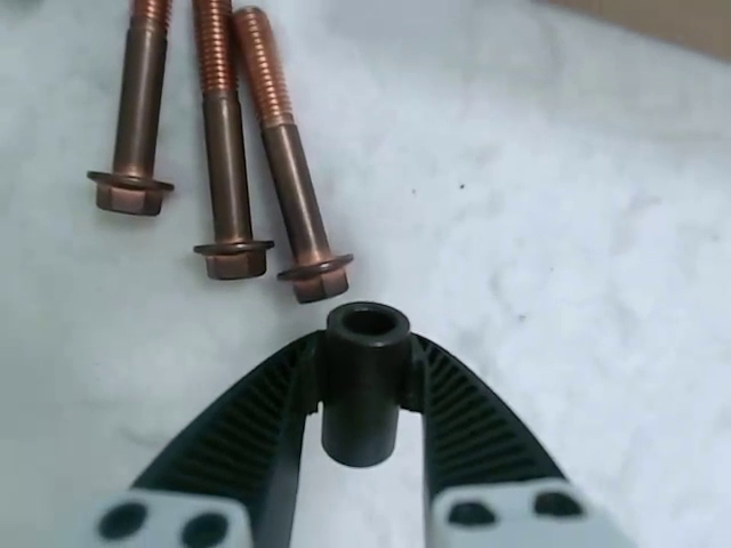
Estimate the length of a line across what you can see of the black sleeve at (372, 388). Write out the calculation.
Physical size ≈ 4.0 cm
Edge pixels: (370, 466), (375, 303)
Apparent size = √((375 − 370)² + (466 − 303)²) = 163 px
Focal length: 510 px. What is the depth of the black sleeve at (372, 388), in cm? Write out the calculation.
Depth = focal length × physical size ÷ apparent size = 510 × 4.0 ÷ 163 = 12.5 cm
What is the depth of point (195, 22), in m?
0.134
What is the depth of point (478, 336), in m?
0.150
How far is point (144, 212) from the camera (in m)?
0.135
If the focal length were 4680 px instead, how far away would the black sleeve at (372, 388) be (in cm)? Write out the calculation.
Depth = focal length × physical size ÷ apparent size = 4680 × 4.0 ÷ 163 = 114.8 cm
